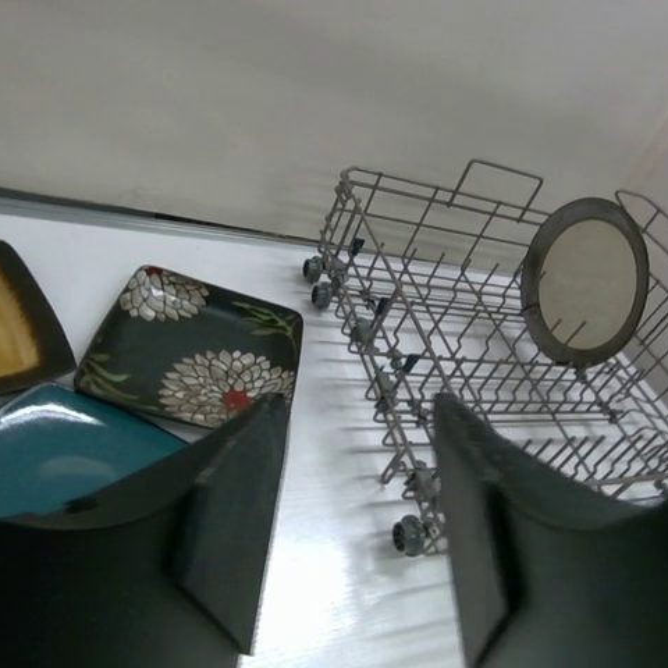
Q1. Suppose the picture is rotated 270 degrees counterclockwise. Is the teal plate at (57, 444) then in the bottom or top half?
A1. top

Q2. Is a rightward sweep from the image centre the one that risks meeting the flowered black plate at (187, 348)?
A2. no

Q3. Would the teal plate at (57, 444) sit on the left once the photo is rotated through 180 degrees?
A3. no

